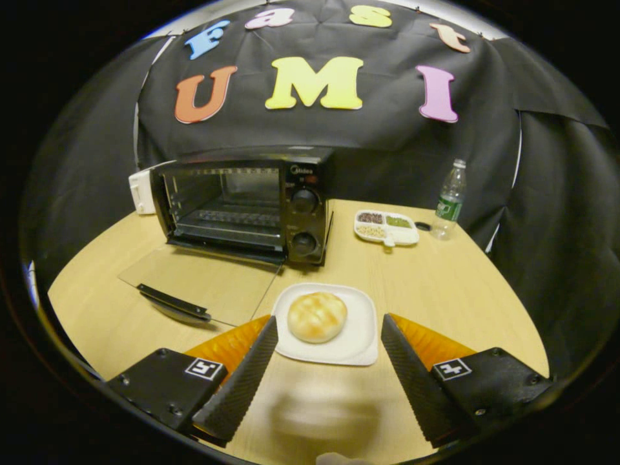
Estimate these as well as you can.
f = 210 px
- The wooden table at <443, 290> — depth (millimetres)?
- About 302 millimeters.
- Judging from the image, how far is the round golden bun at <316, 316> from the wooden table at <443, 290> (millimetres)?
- They're about 246 millimeters apart.
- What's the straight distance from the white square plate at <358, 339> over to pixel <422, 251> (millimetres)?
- ~289 millimeters
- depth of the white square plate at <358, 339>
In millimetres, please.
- 233 millimeters from the camera.
